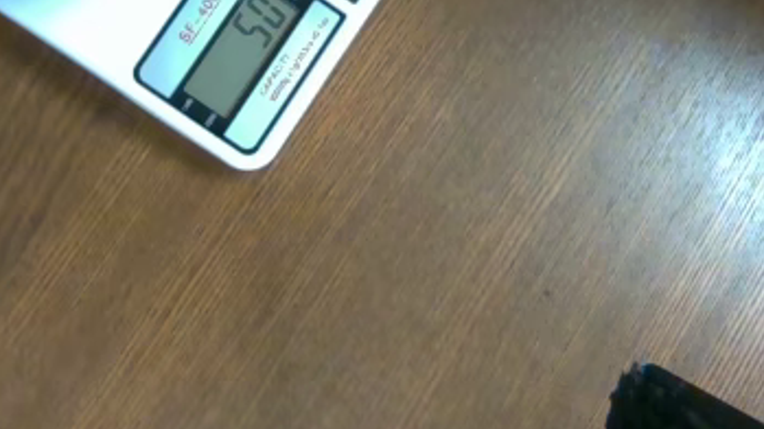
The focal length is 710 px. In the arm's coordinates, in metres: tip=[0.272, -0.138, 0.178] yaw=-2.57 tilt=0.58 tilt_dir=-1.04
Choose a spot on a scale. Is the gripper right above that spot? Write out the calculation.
Scale: pixel (215, 22)
Spot straight below the gripper: (279, 288)
Offset right in the image: about -0.025 m
Offset up in the image: about 0.102 m
Image right, in the arm's axes = (cos(yaw), sin(yaw)) = (cos(-2.57), sin(-2.57)) = (-0.841, -0.541)
Image up, in the arm's axes = (-sin(yaw), cos(yaw)) = (0.541, -0.841)
Move = offset right * image right + offset up * image up = -0.025 * (-0.841, -0.541) + 0.102 * (0.541, -0.841) = (0.076, -0.072) m
Target = tip + move = (0.272, -0.138) + (0.076, -0.072) = (0.348, -0.210) m
Length of the move = sqrt(0.076^2 + (-0.072)^2) = 0.105 m
Lined up (within 0.02 m)? 0.105 >= 0.02, so no
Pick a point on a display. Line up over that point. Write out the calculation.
Display: pixel (263, 16)
Spot straight below the gripper: (279, 288)
Offset right in the image: about -0.007 m
Offset up in the image: about 0.106 m
Image right, in the arm's axes = (cos(yaw), sin(yaw)) = (cos(-2.57), sin(-2.57)) = (-0.841, -0.541)
Image up, in the arm's axes = (-sin(yaw), cos(yaw)) = (0.541, -0.841)
Move = offset right * image right + offset up * image up = -0.007 * (-0.841, -0.541) + 0.106 * (0.541, -0.841) = (0.063, -0.085) m
Target = tip + move = (0.272, -0.138) + (0.063, -0.085) = (0.335, -0.223) m
Length of the move = sqrt(0.063^2 + (-0.085)^2) = 0.106 m
Lined up already (within 0.02 m)? 0.106 >= 0.02, so no
